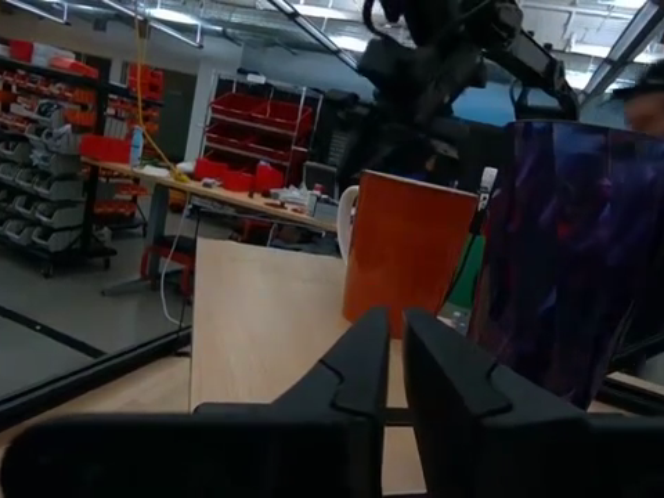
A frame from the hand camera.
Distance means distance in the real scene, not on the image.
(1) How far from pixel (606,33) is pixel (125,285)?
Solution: 14.8 feet
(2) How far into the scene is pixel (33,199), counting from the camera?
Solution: 11.7 feet
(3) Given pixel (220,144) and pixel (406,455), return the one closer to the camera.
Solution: pixel (406,455)
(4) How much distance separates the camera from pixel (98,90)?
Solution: 11.2 feet
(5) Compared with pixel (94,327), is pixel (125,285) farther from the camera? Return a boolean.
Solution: true
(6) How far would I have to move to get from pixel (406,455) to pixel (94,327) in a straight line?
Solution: 9.4 feet
